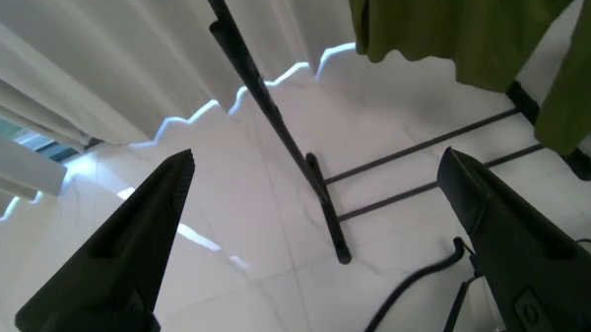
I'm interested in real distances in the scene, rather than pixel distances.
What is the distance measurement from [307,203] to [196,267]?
462 millimetres

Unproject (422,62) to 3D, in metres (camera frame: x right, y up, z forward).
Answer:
(0.503, 0.411, 1.273)

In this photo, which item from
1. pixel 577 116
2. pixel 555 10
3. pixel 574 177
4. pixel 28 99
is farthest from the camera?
pixel 28 99

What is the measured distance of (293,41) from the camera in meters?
1.306

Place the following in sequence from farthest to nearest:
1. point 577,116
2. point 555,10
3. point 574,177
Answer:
point 574,177 → point 577,116 → point 555,10

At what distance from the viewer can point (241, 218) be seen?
118.2 centimetres

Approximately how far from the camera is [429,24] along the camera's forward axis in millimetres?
642

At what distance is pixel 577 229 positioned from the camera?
0.875 meters

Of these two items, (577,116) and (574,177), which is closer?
(577,116)

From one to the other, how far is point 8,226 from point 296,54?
5.280ft

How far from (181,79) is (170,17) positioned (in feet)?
0.921

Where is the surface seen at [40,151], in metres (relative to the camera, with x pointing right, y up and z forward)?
(-1.233, 0.072, 1.508)

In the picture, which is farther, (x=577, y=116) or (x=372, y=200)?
(x=372, y=200)

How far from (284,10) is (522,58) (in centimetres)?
83.4

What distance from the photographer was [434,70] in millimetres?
1248

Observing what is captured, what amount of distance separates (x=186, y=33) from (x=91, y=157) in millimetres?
872

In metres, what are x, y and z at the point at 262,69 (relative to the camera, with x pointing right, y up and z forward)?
(-0.141, 0.415, 1.373)

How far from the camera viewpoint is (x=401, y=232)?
100.0cm

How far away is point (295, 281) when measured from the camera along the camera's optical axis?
3.351 ft

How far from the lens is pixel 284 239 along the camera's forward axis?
1098 mm

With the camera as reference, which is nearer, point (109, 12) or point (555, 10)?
point (555, 10)

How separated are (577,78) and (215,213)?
1089mm

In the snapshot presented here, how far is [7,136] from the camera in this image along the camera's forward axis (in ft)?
4.423
